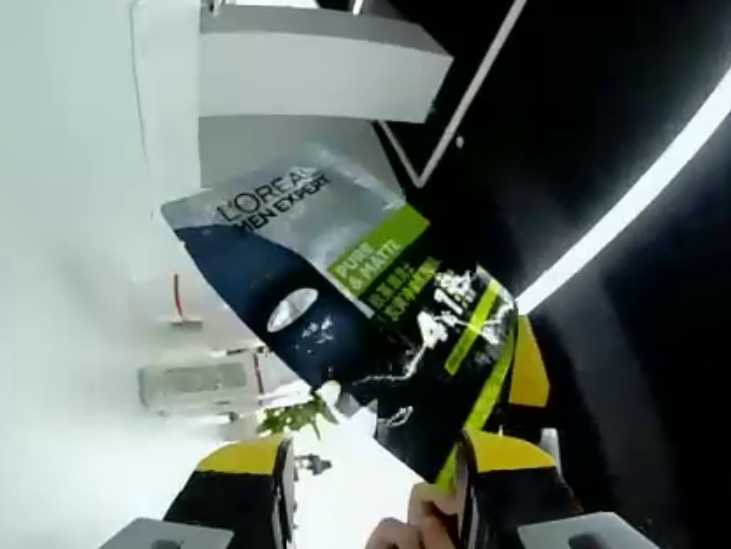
Tell me how far into the scene the surface at (267, 143) sits, measured from the camera. Round it. Say it as you would aloud.
Ten feet

Which is nearer to the camera, would you say: the surface at (90, 410) or the surface at (311, 514)?
The surface at (90, 410)

the surface at (206, 30) or the surface at (171, 74) nearer to camera
The surface at (171, 74)

